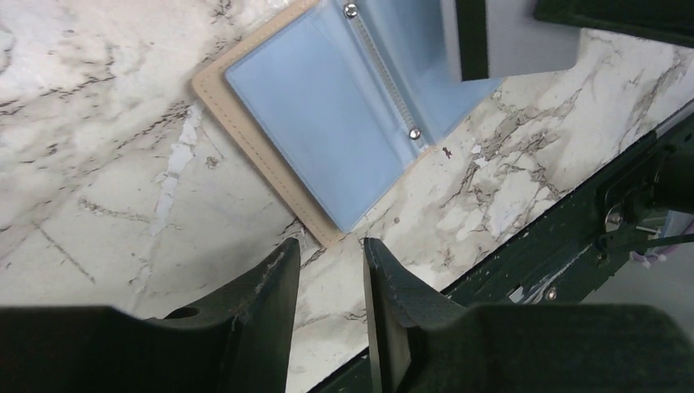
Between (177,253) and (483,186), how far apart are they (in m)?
0.19

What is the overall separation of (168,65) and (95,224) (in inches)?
2.70

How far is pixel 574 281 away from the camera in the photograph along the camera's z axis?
0.34 meters

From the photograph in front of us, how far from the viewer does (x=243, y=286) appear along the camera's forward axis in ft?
0.30

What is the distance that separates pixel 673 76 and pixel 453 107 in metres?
0.30

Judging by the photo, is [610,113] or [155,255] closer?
[155,255]

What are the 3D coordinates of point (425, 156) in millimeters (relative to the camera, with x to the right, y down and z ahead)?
(45, -26, 213)

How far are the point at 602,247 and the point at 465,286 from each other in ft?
0.55

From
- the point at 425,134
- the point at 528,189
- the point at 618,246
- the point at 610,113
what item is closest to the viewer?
the point at 425,134

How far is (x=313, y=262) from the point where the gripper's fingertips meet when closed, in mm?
46

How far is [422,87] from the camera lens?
19.2 centimetres

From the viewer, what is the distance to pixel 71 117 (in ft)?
0.41

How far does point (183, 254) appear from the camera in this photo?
15.7 centimetres

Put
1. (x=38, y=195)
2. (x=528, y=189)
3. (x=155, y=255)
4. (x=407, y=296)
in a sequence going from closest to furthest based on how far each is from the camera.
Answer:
(x=407, y=296) < (x=38, y=195) < (x=155, y=255) < (x=528, y=189)

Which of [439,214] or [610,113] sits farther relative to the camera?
[610,113]

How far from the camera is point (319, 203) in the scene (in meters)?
0.18

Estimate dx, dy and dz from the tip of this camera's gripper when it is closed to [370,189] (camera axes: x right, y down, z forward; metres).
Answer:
(0.018, -0.025, 0.047)

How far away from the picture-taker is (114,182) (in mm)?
138

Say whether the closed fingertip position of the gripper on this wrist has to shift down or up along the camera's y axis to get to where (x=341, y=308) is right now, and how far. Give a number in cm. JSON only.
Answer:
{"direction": "down", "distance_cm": 4.4}

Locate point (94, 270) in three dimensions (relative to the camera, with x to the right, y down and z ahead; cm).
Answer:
(-10.3, 2.8, 14.1)

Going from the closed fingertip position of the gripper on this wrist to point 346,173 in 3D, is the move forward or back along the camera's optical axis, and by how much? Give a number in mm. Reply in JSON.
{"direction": "forward", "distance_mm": 37}

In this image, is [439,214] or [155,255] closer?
[155,255]

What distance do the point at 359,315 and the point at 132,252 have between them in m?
0.13

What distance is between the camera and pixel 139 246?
0.484ft

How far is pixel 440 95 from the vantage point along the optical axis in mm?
198

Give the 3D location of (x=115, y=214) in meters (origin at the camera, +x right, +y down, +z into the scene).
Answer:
(-0.094, 0.005, 0.140)

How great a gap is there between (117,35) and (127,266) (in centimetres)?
9.0
